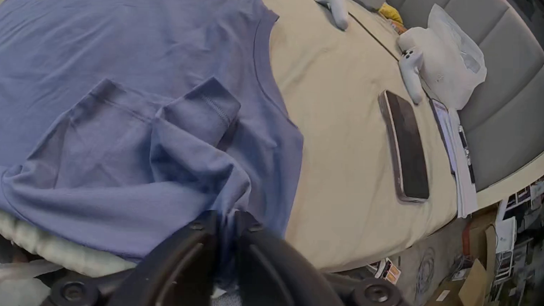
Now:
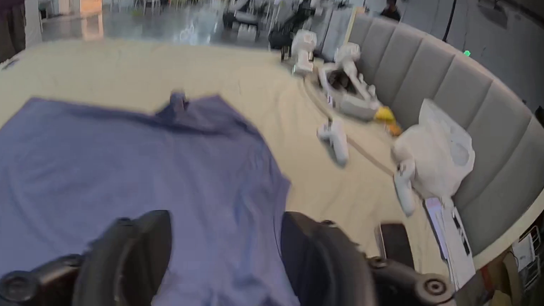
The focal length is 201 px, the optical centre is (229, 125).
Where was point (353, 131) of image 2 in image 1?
[355, 10]
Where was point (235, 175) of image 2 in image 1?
[212, 5]
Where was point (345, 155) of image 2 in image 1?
[344, 17]
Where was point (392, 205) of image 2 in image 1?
[397, 83]
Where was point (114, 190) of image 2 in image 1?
[76, 23]
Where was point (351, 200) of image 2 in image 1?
[350, 57]
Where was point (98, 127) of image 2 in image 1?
out of view
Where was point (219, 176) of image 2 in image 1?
[194, 5]
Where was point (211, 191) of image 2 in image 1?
[181, 15]
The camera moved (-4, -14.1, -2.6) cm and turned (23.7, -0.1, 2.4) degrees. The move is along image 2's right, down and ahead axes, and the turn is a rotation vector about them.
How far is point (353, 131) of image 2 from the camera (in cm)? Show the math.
Match in image 1: (355, 10)
Lens distortion: too large to triangulate
Estimated depth ~ 51.1 cm
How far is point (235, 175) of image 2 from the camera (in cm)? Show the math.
Match in image 1: (212, 5)
Lens distortion: too large to triangulate
Estimated depth ~ 34.2 cm
